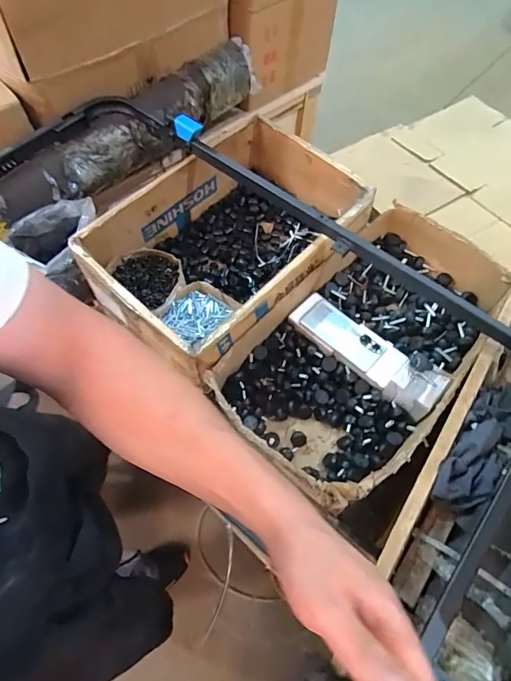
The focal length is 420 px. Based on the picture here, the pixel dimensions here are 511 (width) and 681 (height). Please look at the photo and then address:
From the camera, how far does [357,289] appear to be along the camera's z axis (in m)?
0.931

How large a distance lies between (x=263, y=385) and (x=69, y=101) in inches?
29.45

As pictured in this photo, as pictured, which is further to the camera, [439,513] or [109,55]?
[109,55]

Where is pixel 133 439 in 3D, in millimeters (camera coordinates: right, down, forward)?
(-107, 87, 372)

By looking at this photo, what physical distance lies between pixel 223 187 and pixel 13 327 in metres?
0.775

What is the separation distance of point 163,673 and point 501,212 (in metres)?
2.108

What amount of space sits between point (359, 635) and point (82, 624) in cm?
40.3

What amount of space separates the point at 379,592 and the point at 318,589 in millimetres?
52

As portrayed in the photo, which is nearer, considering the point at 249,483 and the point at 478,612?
the point at 249,483

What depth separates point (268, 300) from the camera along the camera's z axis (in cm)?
75.8

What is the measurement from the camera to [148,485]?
1.357 metres

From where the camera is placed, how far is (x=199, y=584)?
1226 millimetres

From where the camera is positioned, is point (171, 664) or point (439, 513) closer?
point (439, 513)

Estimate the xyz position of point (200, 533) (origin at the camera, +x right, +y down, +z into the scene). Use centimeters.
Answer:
(-16.8, 59.4, 130.1)

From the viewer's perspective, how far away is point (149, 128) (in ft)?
3.052

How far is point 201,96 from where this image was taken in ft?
3.340

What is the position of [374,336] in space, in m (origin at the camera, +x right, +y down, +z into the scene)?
(0.227, -0.007, 0.810)

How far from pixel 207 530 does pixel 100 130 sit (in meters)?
1.121

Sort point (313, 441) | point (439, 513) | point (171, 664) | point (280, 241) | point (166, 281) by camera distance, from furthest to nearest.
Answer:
point (171, 664), point (280, 241), point (166, 281), point (313, 441), point (439, 513)

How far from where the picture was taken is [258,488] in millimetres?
335

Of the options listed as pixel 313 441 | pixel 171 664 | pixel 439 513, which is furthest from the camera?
pixel 171 664

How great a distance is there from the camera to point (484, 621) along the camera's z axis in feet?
1.628

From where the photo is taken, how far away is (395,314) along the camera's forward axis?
0.898 meters
